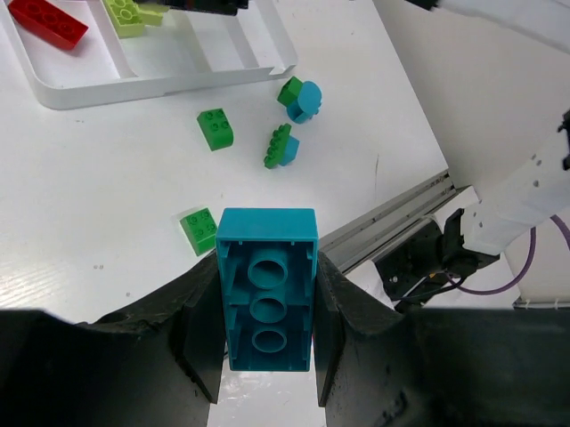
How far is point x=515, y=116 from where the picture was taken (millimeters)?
Roughly 682 mm from the viewpoint.
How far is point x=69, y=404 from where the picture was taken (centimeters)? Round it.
About 4 cm.
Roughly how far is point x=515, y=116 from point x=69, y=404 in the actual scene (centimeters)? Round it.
They're about 83 cm apart.
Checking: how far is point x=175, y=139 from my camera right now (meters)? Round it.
About 0.43 m from the camera.
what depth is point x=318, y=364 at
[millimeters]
About 115 mm.
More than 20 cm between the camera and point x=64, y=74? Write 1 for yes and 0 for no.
1
